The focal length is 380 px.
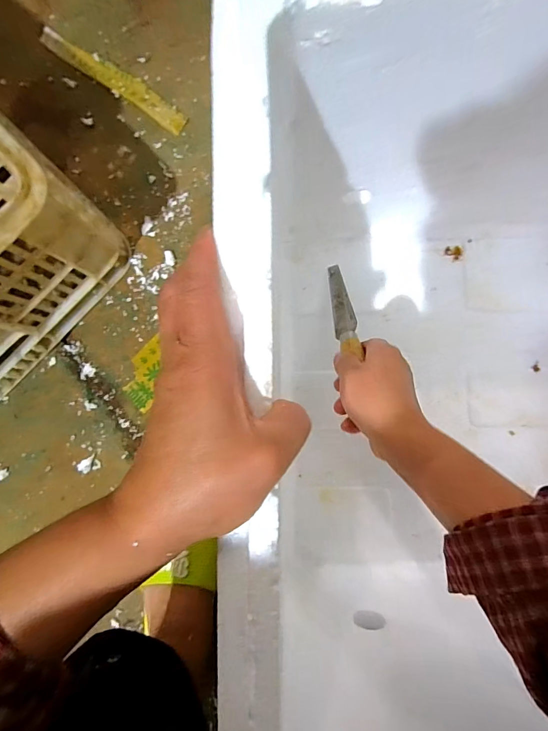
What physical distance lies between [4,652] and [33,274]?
0.34 m

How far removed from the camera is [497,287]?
0.46m

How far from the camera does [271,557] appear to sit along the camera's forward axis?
172 mm

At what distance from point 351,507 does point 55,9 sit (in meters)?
0.74

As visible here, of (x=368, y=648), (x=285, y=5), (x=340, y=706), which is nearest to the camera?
(x=285, y=5)

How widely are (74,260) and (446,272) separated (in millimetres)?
426

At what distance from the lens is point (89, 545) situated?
15.4 centimetres

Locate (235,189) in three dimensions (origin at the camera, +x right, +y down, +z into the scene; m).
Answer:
(-0.019, -0.084, 0.183)

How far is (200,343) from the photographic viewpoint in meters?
0.16

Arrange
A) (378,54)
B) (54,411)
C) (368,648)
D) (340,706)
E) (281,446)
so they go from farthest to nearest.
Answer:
(54,411) > (368,648) > (340,706) > (378,54) > (281,446)

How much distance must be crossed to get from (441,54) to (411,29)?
27mm

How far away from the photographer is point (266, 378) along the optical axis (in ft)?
0.57

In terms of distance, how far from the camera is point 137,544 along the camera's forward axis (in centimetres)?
15.2

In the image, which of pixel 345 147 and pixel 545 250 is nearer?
pixel 345 147

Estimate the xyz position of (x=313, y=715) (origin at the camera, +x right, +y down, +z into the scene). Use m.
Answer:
(0.027, 0.239, 0.261)

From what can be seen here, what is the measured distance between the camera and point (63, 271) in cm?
41.2

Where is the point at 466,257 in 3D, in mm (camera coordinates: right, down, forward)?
(230, -129, 458)

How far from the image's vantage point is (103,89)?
0.49 meters

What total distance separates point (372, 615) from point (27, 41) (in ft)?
2.59

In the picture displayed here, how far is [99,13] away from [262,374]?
0.61 m

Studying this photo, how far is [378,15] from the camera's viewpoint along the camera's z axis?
7.51 inches

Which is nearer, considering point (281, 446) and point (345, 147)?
point (281, 446)
